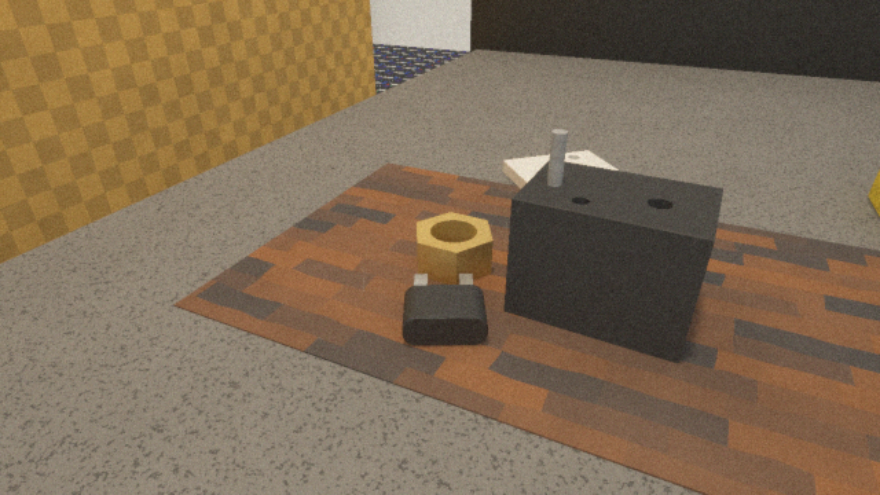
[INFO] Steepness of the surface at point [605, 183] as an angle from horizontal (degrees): 0
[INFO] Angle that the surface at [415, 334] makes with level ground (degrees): 90
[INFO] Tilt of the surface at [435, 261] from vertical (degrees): 0
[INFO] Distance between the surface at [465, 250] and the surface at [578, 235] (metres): 0.064
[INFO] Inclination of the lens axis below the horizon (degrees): 30
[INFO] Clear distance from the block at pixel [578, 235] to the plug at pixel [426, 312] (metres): 0.010
